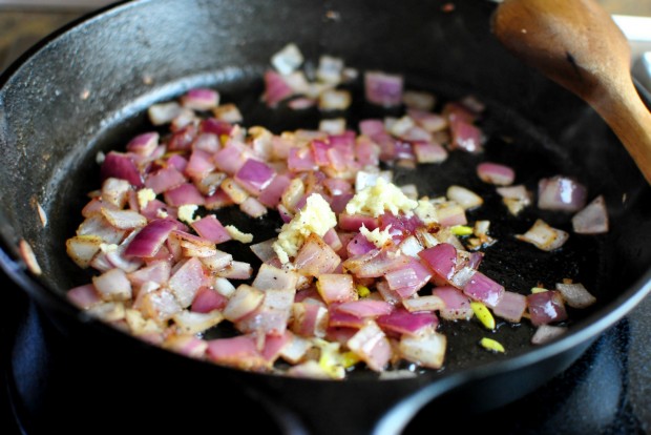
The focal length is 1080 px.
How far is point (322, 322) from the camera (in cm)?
41.1
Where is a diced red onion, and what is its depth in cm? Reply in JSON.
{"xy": [236, 352], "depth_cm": 38.8}
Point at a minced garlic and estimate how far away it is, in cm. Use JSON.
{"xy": [380, 201], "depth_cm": 44.8}
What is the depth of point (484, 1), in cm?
52.5
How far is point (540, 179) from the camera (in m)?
0.498
